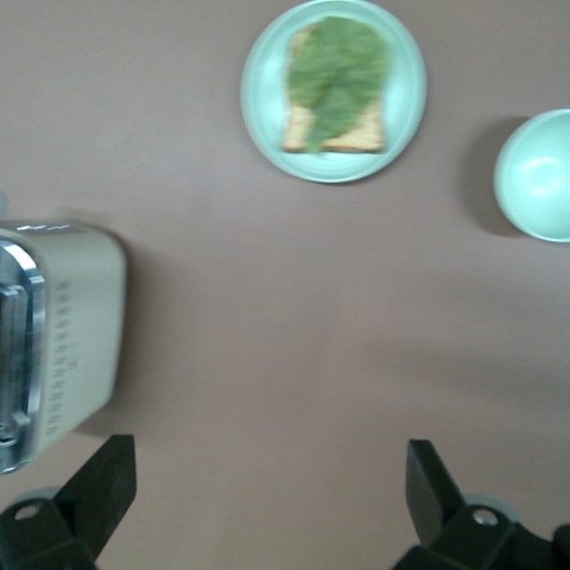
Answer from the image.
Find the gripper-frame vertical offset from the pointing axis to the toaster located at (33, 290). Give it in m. 0.039 metres up.
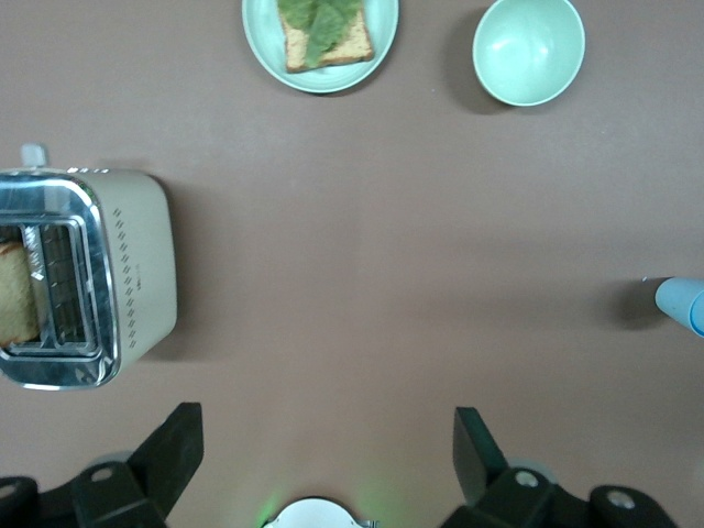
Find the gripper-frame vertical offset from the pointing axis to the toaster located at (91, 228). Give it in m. 0.080 metres up.
